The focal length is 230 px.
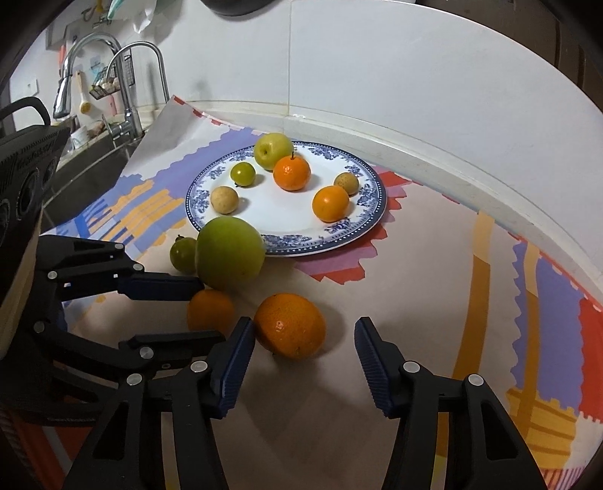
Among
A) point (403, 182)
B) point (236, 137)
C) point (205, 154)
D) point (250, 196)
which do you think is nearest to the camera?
point (250, 196)

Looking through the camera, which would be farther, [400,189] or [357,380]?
[400,189]

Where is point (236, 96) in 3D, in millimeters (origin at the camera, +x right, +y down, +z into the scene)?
(-129, -304, 343)

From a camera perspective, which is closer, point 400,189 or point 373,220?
point 373,220

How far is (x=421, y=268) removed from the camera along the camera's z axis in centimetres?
18.8

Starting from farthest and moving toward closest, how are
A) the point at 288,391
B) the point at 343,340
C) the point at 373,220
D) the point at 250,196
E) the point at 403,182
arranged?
1. the point at 403,182
2. the point at 250,196
3. the point at 373,220
4. the point at 343,340
5. the point at 288,391

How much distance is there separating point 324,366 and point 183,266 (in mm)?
128

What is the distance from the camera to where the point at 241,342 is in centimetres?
9.5

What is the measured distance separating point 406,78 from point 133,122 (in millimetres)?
666

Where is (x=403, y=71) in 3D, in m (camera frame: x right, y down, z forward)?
(0.116, -0.220, 0.187)

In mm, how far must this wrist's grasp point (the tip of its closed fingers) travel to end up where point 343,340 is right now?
36

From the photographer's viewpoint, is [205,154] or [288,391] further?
[205,154]

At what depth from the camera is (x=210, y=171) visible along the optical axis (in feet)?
0.857

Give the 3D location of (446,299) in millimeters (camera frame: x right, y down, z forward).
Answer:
(119, 34, 168)

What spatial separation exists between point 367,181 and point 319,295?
0.156m

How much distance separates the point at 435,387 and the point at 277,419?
95 mm

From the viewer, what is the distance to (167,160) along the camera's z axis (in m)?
0.319

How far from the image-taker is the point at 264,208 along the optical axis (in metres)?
0.230

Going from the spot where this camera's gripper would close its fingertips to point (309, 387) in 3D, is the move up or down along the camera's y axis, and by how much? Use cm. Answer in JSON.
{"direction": "down", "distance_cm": 4.2}

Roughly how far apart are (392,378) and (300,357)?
0.196 feet

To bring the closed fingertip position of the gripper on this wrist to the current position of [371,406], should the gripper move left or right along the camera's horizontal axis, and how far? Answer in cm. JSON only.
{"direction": "right", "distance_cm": 4.0}

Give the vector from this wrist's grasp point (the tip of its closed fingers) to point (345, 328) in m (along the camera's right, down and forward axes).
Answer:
(0.027, 0.011, 0.024)

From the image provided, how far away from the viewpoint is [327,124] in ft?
0.963

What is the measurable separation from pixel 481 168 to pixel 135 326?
15.57 inches

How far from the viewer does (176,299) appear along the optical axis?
139 mm

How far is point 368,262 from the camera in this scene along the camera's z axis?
0.628ft

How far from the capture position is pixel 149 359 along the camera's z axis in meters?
0.080
